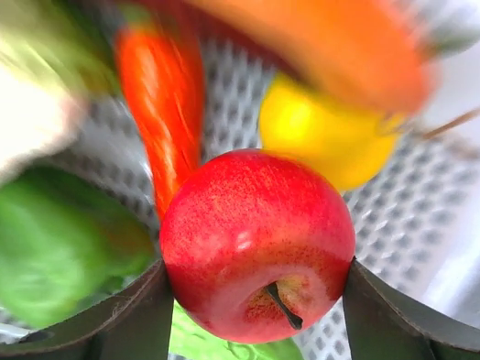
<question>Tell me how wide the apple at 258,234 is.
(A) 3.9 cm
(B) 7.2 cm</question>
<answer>(B)</answer>
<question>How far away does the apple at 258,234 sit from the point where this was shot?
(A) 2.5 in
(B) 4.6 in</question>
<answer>(B)</answer>
